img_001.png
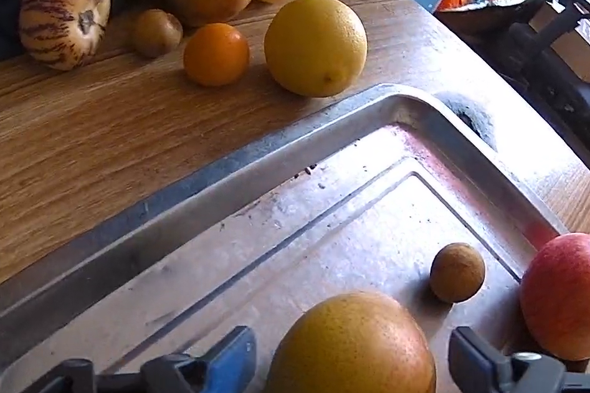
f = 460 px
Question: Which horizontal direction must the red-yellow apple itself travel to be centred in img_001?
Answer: Left.

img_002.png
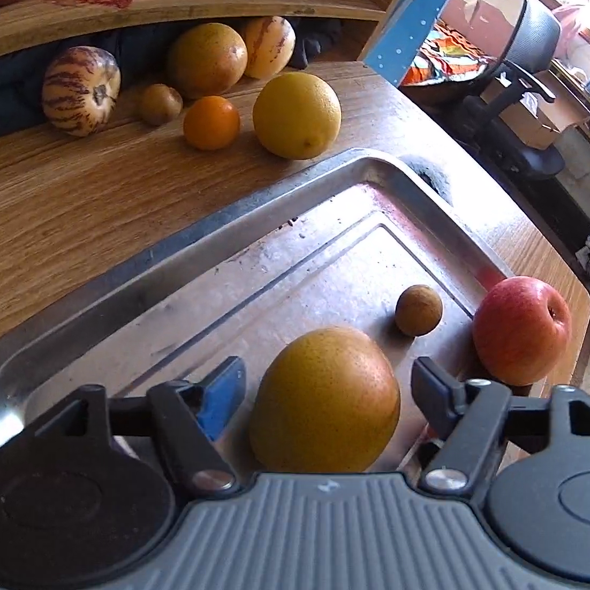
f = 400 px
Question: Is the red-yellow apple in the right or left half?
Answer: Right.

